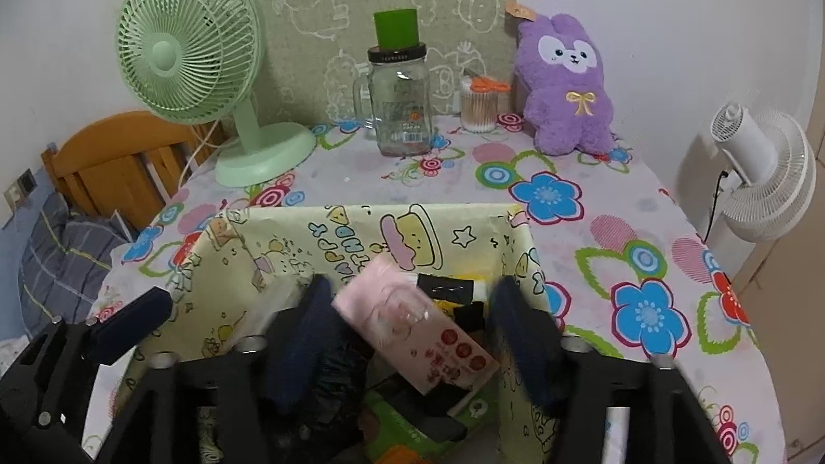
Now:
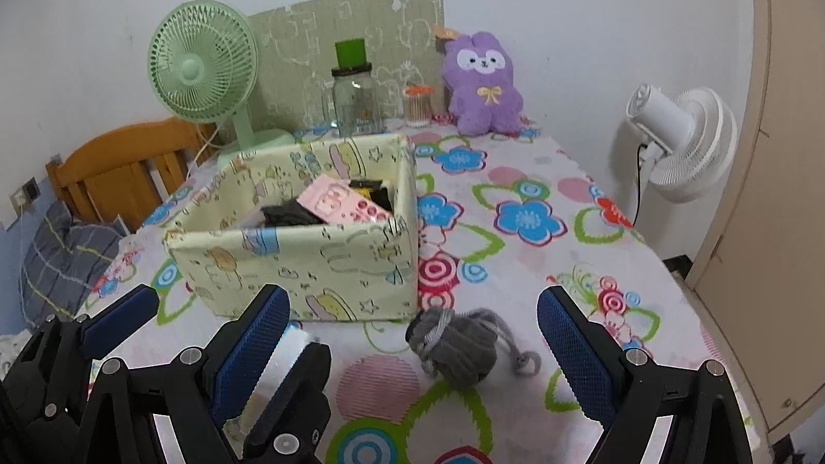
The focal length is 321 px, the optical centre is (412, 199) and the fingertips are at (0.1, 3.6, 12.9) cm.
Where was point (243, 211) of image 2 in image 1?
[240, 302]
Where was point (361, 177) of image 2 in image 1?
[435, 269]
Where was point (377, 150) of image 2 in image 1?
[469, 232]
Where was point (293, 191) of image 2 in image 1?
[317, 275]
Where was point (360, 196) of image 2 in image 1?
[445, 319]
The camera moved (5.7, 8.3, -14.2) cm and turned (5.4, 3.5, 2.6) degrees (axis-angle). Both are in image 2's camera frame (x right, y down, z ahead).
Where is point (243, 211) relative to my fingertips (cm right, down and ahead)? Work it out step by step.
Match in image 1: (240, 302)
Lens distortion: too large to triangulate
Estimated depth: about 31.3 cm
Right of the camera: about -18.3 cm
Down from the camera: about 1.2 cm
From the fingertips = (right, down, depth) - fingertips = (-18.3, 1.2, 31.3) - (0.1, 3.6, 12.9) = (-18.4, -2.4, 18.4) cm
Between the fingers? no
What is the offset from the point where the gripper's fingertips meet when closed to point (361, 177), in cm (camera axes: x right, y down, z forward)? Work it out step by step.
Match in image 1: (435, 269)
Lens distortion: small
With the camera's turn undone = (435, 269) rotated by (-5.4, -3.5, -2.6) degrees = (420, 300)
Parallax in y = 300 - 177 = 123 px
Pixels from centre = 300 - 199 = 101 px
Depth = (focal length * move down - pixels from centre * move ahead) / parallax = (321 * 8.3 - 101 * (-14.2)) / 123 = (2664.3 - (-1434.2)) / 123 = 4098.5 / 123 = 33.3 cm
Right of the camera = (x - centre x) * depth / focal length = (361 - 412) * 33.3 / 321 = -5.3 cm
Down from the camera = (y - centre y) * depth / focal length = (177 - 199) * 33.3 / 321 = -2.3 cm
From the fingertips = (right, down, depth) - fingertips = (-5.3, -2.3, 33.3) - (0.1, 3.6, 12.9) = (-5.4, -5.9, 20.4) cm
Between the fingers? no
